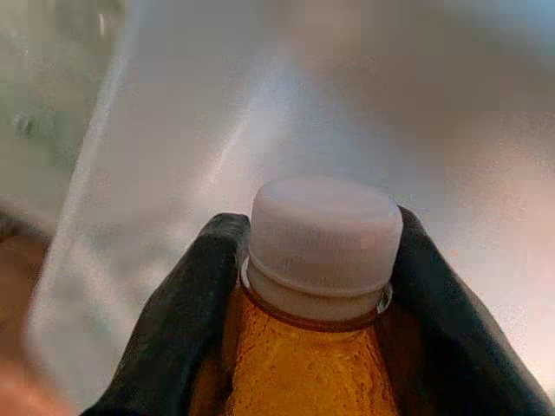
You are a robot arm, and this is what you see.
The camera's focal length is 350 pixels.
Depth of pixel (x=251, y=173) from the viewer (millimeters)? 202 mm
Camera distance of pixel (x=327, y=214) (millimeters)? 62 mm
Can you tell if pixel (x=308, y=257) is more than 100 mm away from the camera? no
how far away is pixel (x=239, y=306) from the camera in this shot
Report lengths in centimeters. 6.6 cm
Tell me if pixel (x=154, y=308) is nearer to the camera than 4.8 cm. no
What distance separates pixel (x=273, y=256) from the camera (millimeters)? 63 mm
